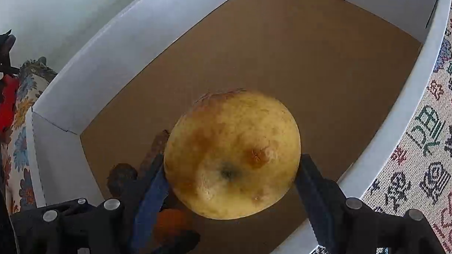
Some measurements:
[request] How about the large yellow fruit seen at (232, 154), does it exceed 0.1 m across? (yes/no)
[reply] no
[request] Pick the nearer of the large yellow fruit seen at (232, 154) and the box seen at (154, 0).
[reply] the large yellow fruit
[request] How far apart are the box seen at (154, 0) and the large yellow fruit seen at (232, 154) in real space, point to point? Report lengths in meters. A rough figure will do.
[reply] approx. 0.25 m
